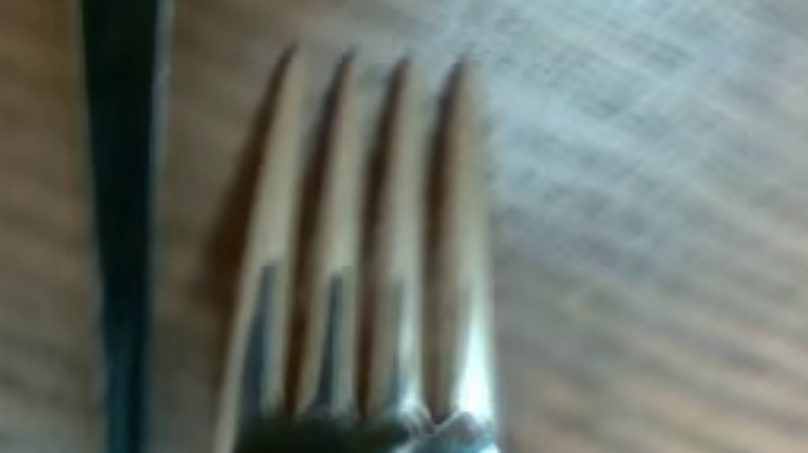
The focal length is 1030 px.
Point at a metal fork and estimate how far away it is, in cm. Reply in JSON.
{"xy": [359, 451], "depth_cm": 10.8}
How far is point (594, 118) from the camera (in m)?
0.106
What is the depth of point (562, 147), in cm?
10.6
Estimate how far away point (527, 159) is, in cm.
10.6
